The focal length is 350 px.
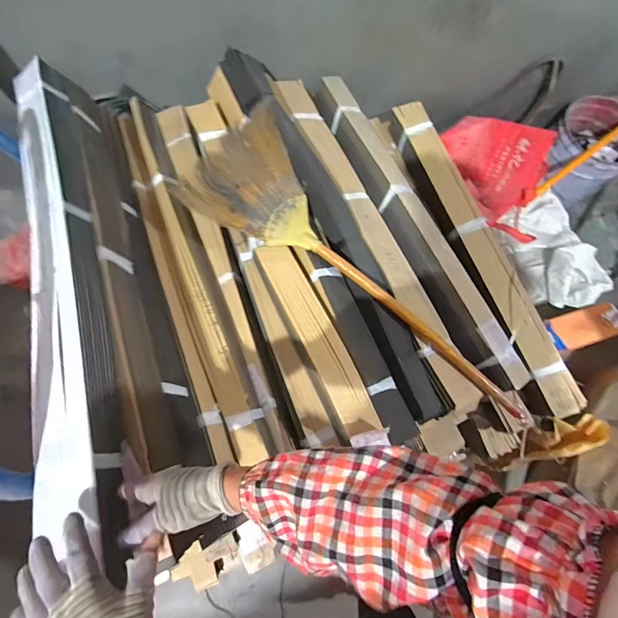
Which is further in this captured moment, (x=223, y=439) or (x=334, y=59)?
(x=334, y=59)

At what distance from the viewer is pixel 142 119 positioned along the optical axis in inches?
37.08

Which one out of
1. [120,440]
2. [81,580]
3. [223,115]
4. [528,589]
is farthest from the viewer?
[223,115]

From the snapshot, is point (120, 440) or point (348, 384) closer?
point (120, 440)

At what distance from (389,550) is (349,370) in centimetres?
43.4

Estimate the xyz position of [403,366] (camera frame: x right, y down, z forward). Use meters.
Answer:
(0.207, 0.127, 0.774)

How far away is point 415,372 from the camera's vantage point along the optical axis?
78.4 centimetres

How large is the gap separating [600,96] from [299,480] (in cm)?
185.9

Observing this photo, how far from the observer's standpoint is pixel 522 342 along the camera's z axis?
95.2 cm

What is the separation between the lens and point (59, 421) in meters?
0.470

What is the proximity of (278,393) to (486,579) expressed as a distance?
63.1cm

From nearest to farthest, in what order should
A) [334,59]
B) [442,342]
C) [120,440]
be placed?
[120,440] < [442,342] < [334,59]

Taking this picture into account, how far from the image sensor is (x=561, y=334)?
1.263 metres

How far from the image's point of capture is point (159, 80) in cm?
111.9

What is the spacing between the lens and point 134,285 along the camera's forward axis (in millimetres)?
707

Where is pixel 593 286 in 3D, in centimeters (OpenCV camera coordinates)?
(89.1, -7.0, 110.5)

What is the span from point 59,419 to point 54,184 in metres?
0.425

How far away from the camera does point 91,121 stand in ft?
2.728

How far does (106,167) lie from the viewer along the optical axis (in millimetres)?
806

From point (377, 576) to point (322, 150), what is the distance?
98.6 cm

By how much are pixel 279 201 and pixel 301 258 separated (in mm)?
140

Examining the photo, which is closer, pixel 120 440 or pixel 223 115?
pixel 120 440

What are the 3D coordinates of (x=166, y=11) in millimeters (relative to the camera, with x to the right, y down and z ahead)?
(-404, -844, 1003)
